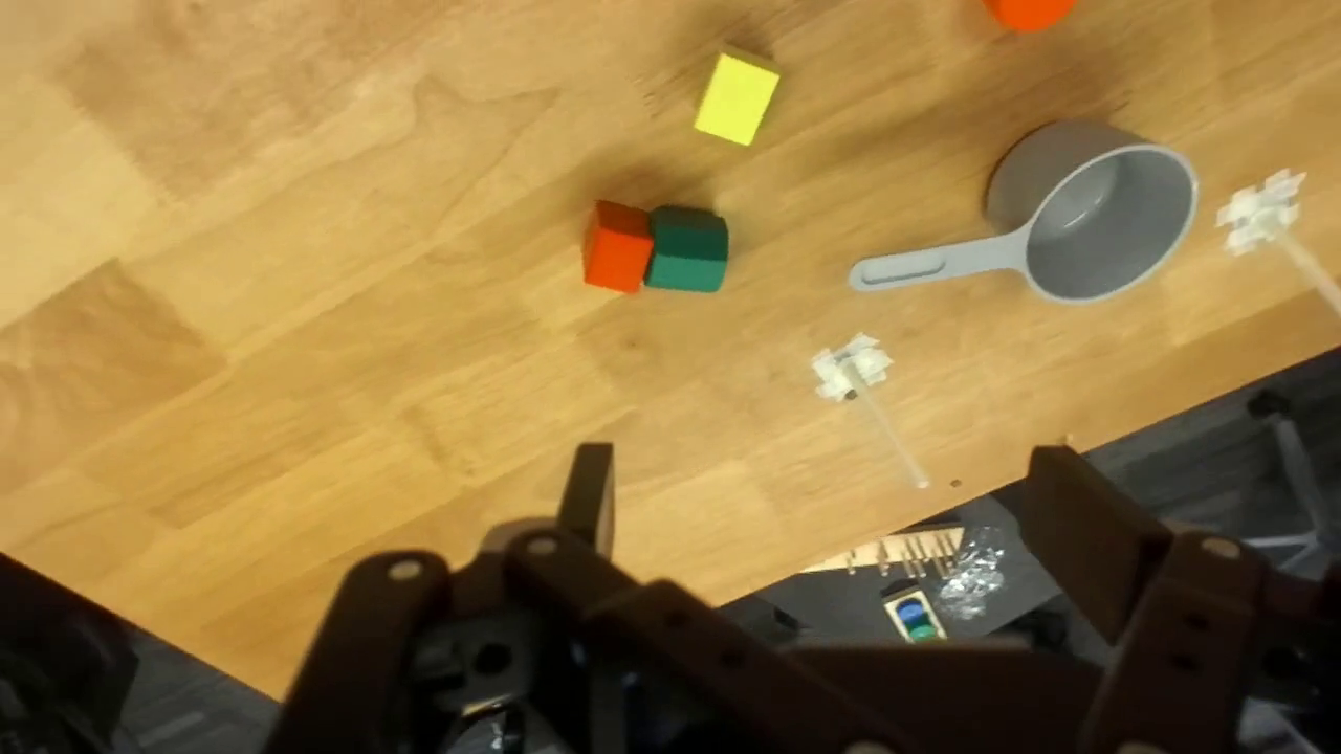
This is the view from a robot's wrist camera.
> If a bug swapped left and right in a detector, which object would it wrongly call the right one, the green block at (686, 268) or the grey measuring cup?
the green block
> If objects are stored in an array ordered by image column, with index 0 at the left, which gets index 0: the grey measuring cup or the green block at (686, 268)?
the green block
